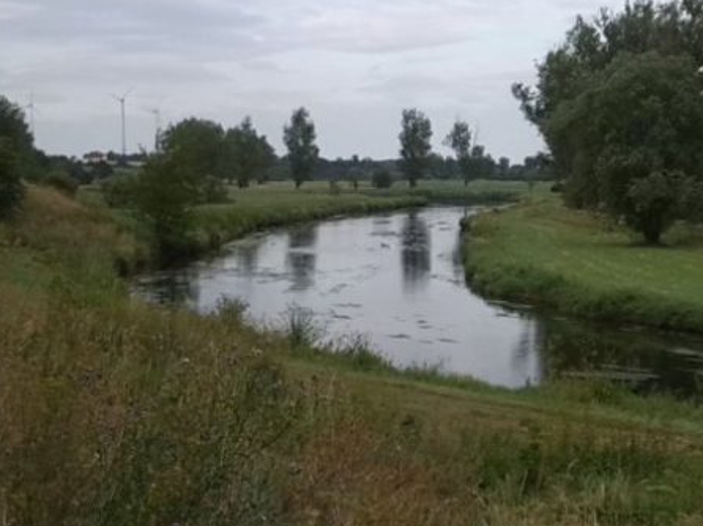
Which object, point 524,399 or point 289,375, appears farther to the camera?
point 524,399

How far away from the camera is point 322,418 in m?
8.63

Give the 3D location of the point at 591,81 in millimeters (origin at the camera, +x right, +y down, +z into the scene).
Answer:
(10992, -8292, 57360)

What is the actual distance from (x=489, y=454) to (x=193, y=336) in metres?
4.96

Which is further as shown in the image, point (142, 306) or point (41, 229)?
point (41, 229)

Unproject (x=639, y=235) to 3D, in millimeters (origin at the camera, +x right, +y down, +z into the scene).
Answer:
(12796, -1219, 55444)

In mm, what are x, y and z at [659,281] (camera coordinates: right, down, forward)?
(10226, 604, 41270)

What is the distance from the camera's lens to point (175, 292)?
37621 millimetres

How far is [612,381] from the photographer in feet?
75.5

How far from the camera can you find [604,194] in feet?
175

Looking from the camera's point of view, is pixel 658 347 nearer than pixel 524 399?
No

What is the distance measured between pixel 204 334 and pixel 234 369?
4204 mm

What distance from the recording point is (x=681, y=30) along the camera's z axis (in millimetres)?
61496

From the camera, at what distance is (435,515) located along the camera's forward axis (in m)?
8.16

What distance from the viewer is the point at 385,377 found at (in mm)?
20699

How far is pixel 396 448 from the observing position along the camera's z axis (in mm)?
10512

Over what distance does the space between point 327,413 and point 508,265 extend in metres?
39.1

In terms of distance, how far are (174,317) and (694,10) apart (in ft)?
175

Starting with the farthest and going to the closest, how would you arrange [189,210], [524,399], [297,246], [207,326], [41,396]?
[297,246], [189,210], [524,399], [207,326], [41,396]

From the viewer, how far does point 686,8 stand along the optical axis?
206 feet

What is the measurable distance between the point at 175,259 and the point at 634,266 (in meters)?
20.7

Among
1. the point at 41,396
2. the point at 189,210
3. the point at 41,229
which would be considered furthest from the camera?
the point at 189,210

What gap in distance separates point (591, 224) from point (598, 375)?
143 ft
